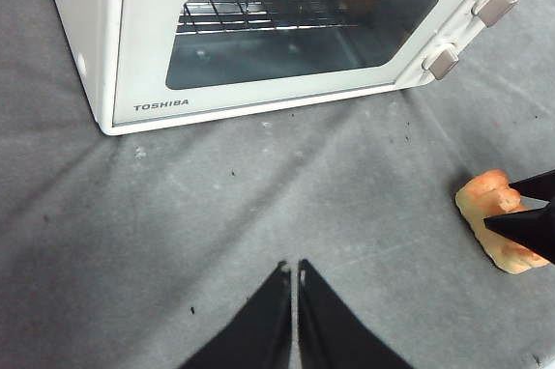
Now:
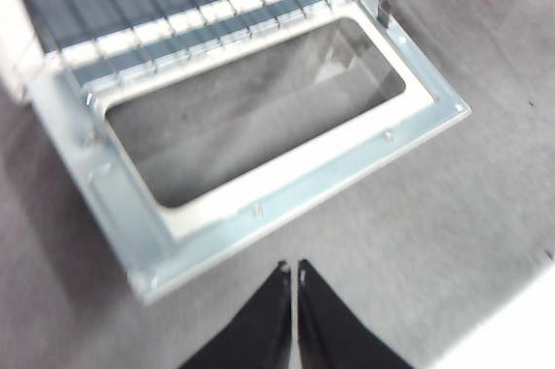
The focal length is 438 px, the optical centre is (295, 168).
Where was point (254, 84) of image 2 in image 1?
[296, 157]
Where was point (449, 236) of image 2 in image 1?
[450, 325]
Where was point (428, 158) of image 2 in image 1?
[437, 250]
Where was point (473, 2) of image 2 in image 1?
[483, 121]
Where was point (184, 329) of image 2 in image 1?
out of view
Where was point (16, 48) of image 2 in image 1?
[124, 93]
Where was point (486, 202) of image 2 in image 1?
[484, 299]
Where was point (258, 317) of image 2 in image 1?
on the gripper
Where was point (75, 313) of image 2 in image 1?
[113, 338]
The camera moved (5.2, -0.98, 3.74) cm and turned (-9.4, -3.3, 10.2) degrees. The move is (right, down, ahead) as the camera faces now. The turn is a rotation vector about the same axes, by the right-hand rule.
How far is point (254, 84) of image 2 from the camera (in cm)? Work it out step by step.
Match in image 1: (296, 157)
Lens distortion: small
Without the rotation = (296, 157) rotated by (9.4, 3.3, -10.2) degrees = (313, 82)
Disparity in x = 313 - 254 = 59 px
Pixels from centre = 313 - 295 = 18 px
Depth = (focal length * move right - pixels from centre * move ahead) / disparity = (438 * 5.2 - 18 * 3.74) / 59 = (2277.6 - 67.32) / 59 = 2210.28 / 59 = 37.5 cm
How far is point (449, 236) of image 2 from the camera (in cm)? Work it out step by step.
Match in image 1: (450, 325)
Lens distortion: small
Without the rotation = (450, 325) rotated by (9.4, 3.3, -10.2) degrees = (491, 220)
Disparity in x = 491 - 449 = 42 px
Pixels from centre = 491 - 295 = 196 px
Depth = (focal length * move right - pixels from centre * move ahead) / disparity = (438 * 5.2 - 196 * 3.74) / 42 = (2277.6 - 733.04) / 42 = 1544.56 / 42 = 36.8 cm
